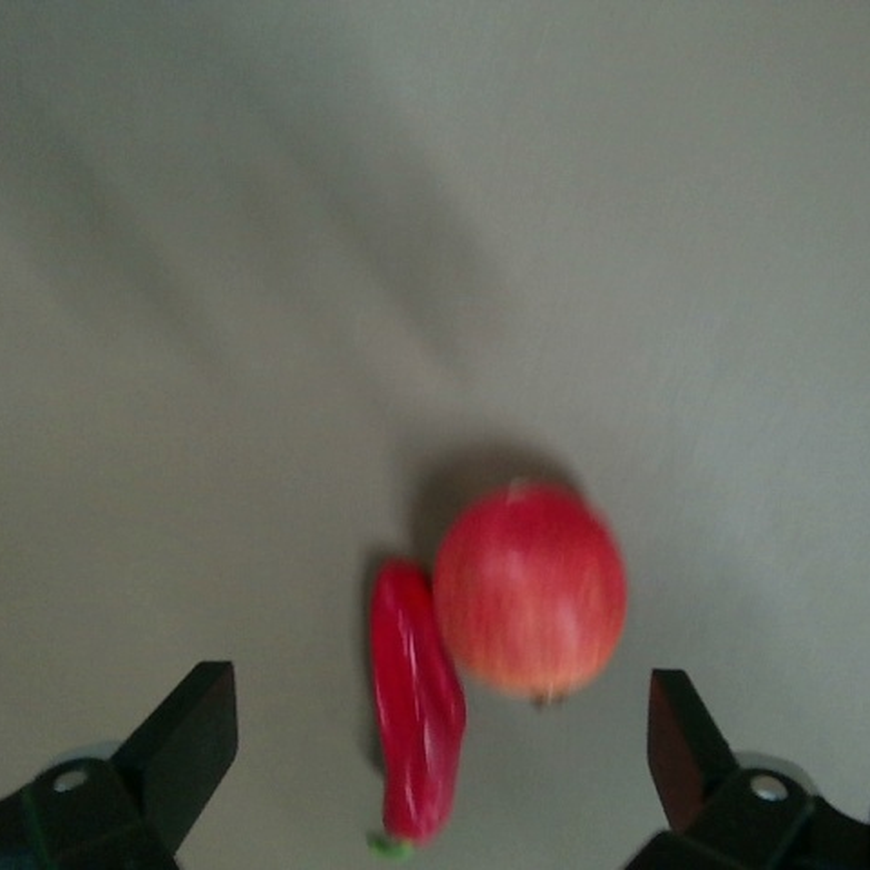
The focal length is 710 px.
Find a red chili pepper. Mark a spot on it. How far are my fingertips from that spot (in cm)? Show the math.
Where the fingertips would meet: pixel (443, 708), depth ≈ 16.4 cm
Red chili pepper: pixel (419, 696), depth ≈ 30.1 cm
Forward = object depth − fingertip depth = 30.1 − 16.4 = 13.7 cm
Right of the fingertips ≈ -1.9 cm
Down from the fingertips ≈ 4.7 cm
Straight-line distance = √(forward² + right² + down²) = √(13.7² + (-1.9)² + 4.7²) = 14.6 cm
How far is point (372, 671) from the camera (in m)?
0.301
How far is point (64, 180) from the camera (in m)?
0.258
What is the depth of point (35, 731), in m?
0.342
